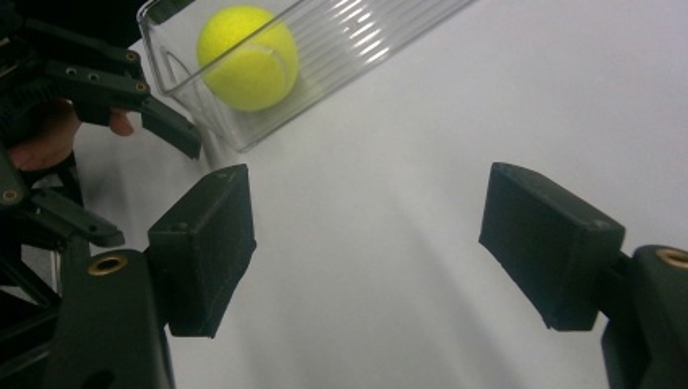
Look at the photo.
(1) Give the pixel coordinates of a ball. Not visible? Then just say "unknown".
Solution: [247, 55]
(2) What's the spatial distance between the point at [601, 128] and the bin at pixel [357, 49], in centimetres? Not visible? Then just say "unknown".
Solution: 16.5 centimetres.
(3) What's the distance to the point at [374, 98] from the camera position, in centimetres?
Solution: 24.2 centimetres.
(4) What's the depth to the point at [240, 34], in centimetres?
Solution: 21.3 centimetres.
